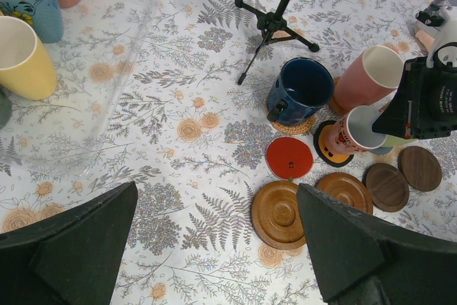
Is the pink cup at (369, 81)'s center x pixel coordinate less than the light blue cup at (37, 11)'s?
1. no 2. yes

1. no

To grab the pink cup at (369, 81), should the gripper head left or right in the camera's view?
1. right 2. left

1. right

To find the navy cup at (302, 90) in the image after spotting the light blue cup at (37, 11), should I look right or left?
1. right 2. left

1. right

